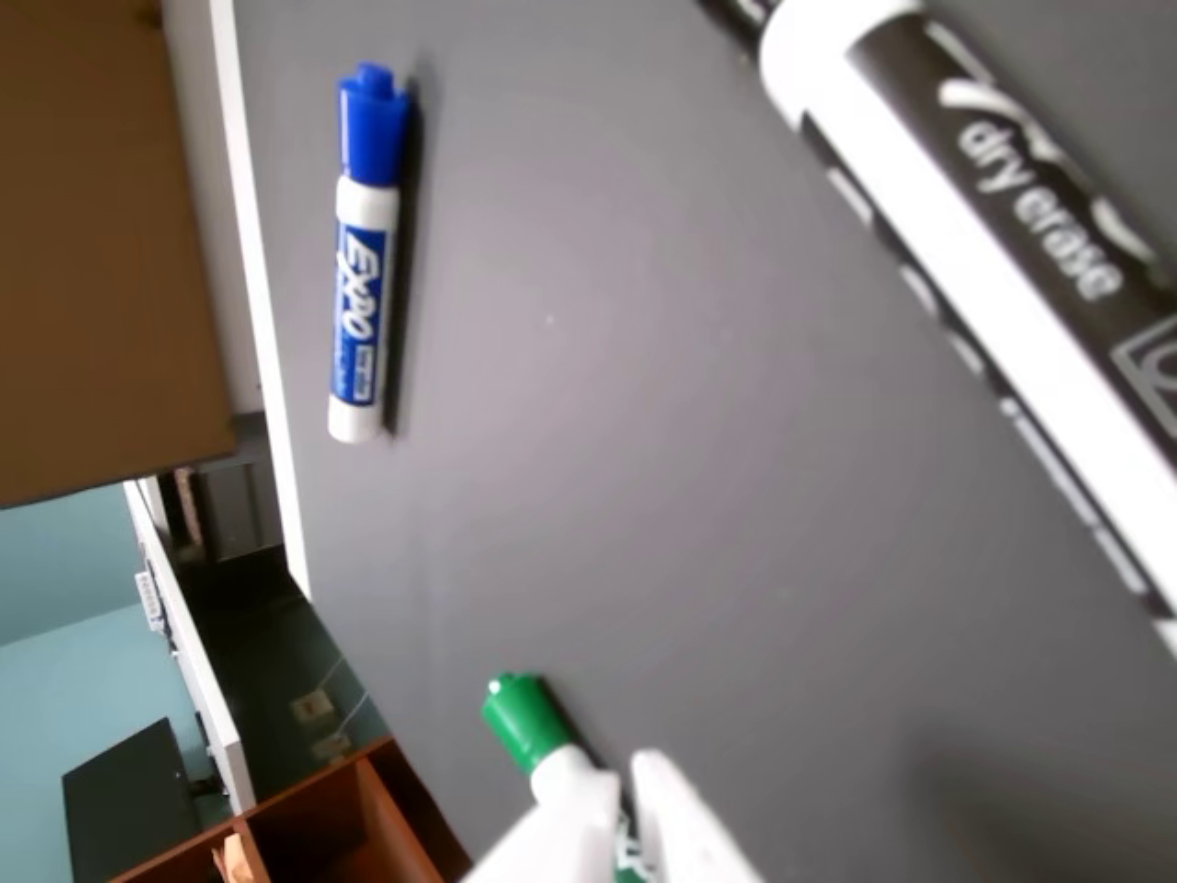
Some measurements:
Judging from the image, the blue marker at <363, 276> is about 12.3 centimeters long.
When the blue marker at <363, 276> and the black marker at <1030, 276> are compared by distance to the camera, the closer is the black marker.
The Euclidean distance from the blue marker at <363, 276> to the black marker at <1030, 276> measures 17.7 centimeters.
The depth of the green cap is 18.1 centimeters.
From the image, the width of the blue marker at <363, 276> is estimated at 1.7 centimeters.
